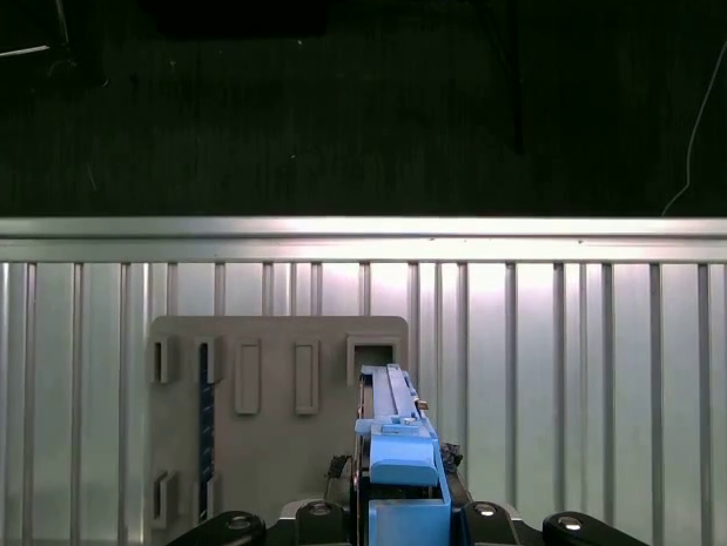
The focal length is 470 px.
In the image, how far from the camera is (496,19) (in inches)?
45.25

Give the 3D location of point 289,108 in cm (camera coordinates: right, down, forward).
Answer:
(-18.4, -41.0, 116.6)

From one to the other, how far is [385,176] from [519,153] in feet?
1.110

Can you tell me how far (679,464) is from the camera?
14.69 inches

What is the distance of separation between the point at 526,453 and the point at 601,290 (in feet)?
0.481

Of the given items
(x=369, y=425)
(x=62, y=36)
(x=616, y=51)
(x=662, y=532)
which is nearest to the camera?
(x=369, y=425)

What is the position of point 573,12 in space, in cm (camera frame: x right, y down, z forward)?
(53.2, -66.0, 118.0)

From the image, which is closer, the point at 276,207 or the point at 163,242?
the point at 163,242

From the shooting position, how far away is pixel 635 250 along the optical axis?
1.242ft

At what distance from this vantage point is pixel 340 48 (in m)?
1.173

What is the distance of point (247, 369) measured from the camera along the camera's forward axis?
1.181 ft

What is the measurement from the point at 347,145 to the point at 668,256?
0.889 meters

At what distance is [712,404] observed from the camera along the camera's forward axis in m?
0.375

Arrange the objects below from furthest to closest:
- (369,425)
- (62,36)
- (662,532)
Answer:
(62,36) > (662,532) > (369,425)

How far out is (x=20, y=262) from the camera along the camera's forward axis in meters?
0.382

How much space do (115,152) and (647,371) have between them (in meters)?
1.225

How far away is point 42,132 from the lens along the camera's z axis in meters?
1.167

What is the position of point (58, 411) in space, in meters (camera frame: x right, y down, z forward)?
(-0.251, 0.114, 0.376)

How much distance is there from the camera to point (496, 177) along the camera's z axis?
3.800 feet

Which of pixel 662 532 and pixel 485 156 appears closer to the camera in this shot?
pixel 662 532

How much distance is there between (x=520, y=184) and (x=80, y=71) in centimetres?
114.4

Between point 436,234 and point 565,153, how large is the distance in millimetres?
938

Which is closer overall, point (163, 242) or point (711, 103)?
point (163, 242)
